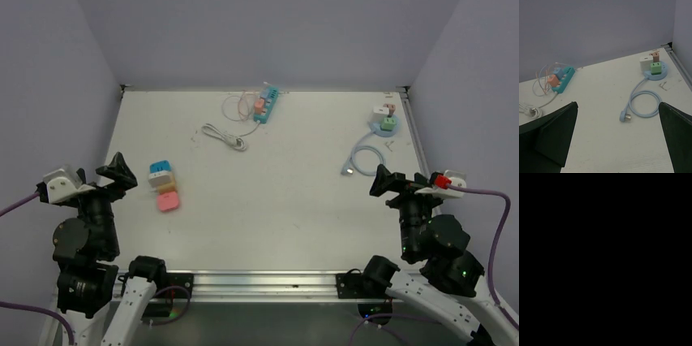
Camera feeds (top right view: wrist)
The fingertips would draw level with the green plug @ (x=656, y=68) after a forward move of 33.5 cm.
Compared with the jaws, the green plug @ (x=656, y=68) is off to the right.
